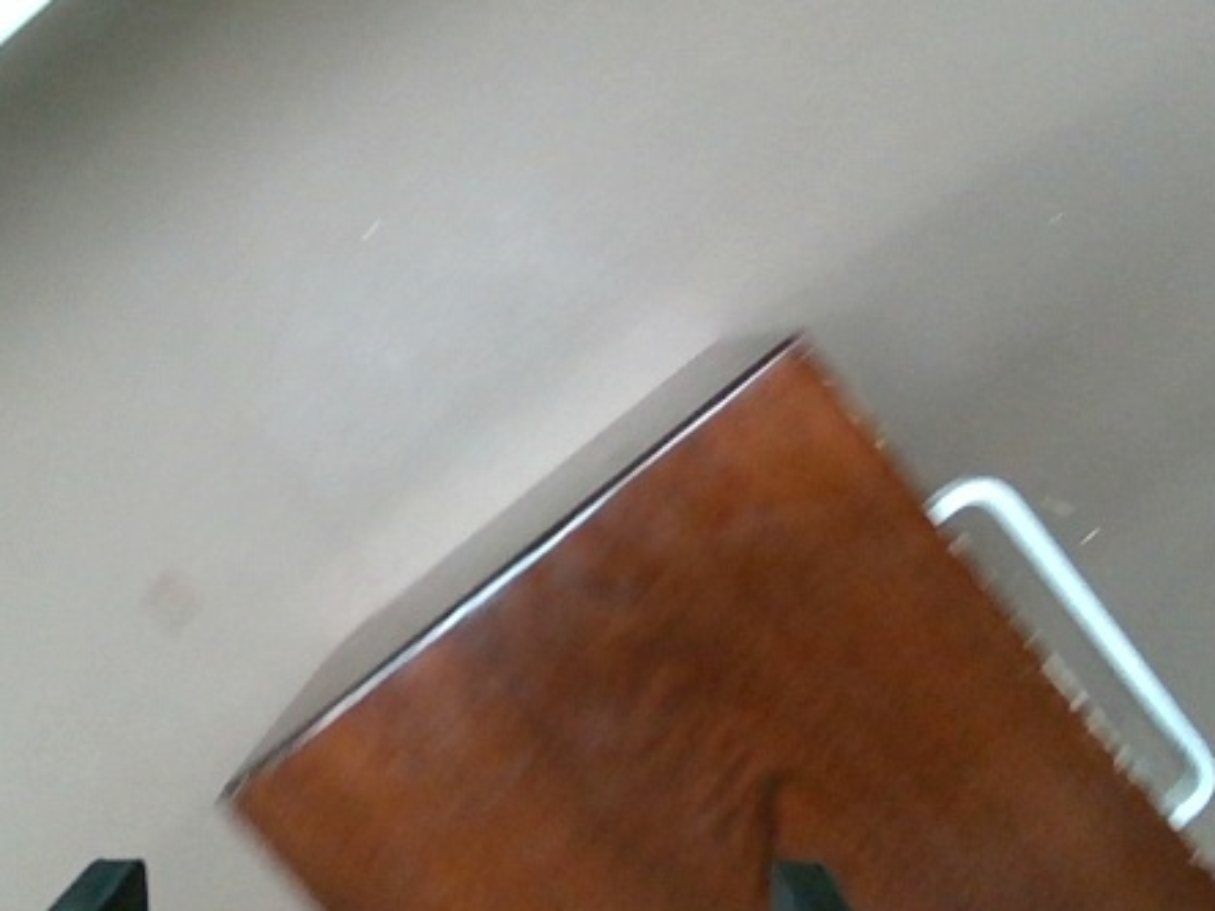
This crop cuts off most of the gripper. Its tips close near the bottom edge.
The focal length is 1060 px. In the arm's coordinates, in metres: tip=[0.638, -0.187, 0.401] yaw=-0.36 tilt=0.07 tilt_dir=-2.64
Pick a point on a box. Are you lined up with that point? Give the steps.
Box: pixel (740, 781)
Where the gripper would land: (524, 590)
Offset right in the picture ≈ 0.073 m
Offset up in the picture ≈ -0.067 m
Picture right, in the arm's axes = (cos(yaw), sin(yaw)) = (cos(-0.36), sin(-0.36)) = (0.936, -0.352)
Picture up, in the arm's axes = (-sin(yaw), cos(yaw)) = (0.352, 0.936)
Move = offset right × picture right + offset up × picture up = 0.073 × (0.936, -0.352) + (-0.067) × (0.352, 0.936) = (0.045, -0.088) m
Goal = tip + move = (0.638, -0.187) + (0.045, -0.088) = (0.683, -0.275) m
Distance to move = √(0.045² + (-0.088)²) = 0.099 m
Lined up (within 0.02 m)? 0.099 ≥ 0.02, so no
